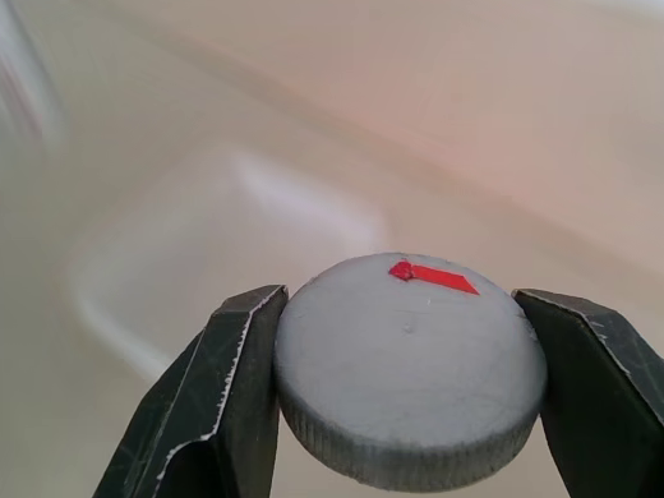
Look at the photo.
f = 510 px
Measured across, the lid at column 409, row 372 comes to 1.8 inches.
